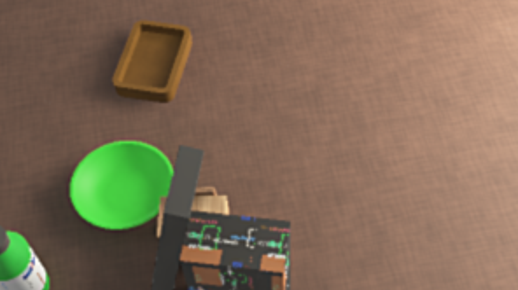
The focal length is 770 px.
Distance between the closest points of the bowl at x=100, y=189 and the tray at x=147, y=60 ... 81 mm
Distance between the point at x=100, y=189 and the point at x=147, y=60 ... 202 mm
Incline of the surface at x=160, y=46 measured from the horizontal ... 0 degrees
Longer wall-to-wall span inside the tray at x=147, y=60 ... 101 mm
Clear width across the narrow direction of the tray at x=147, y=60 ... 64 mm
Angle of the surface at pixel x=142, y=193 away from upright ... 89 degrees
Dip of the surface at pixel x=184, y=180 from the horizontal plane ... 13 degrees
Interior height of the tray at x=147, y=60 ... 14 mm
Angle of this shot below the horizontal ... 55 degrees
